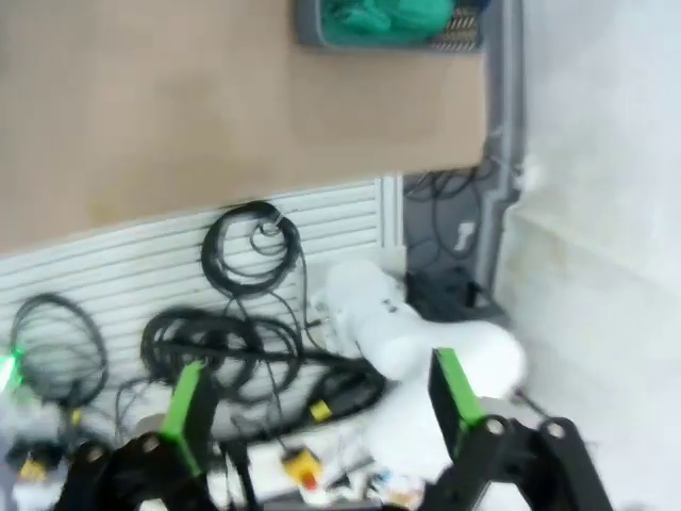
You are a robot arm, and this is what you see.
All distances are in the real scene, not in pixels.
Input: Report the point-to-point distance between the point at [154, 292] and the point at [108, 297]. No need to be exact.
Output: Approximately 93 mm
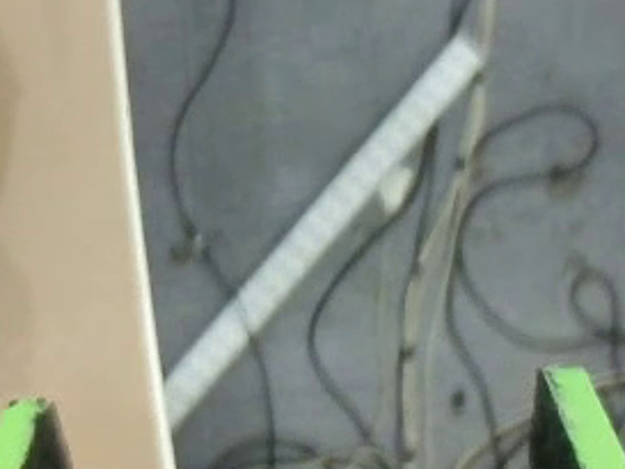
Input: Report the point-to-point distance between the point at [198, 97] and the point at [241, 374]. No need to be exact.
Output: Approximately 452 mm
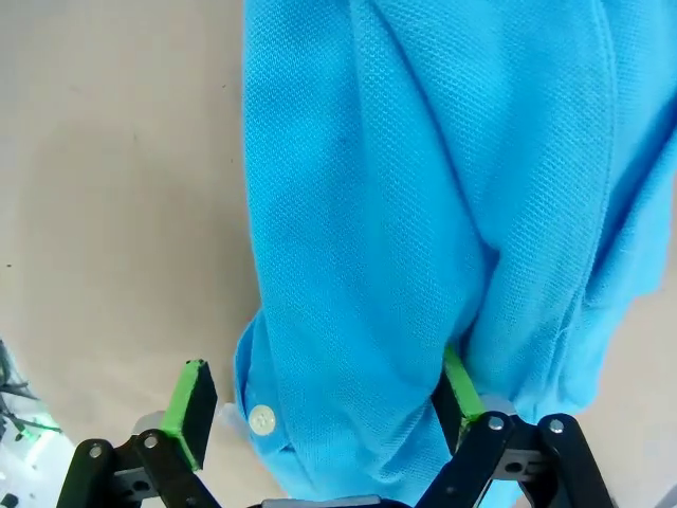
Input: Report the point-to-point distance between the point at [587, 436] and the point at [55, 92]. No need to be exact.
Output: Approximately 335 mm
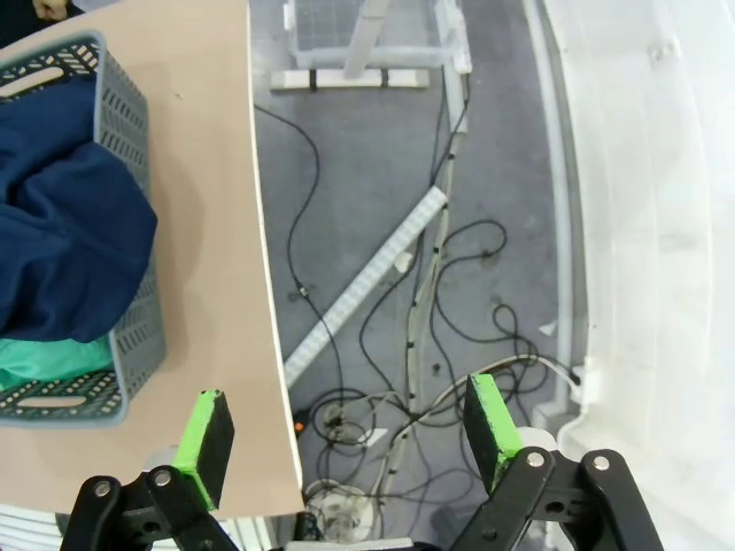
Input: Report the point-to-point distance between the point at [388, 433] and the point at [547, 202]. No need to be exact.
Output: Approximately 981 mm
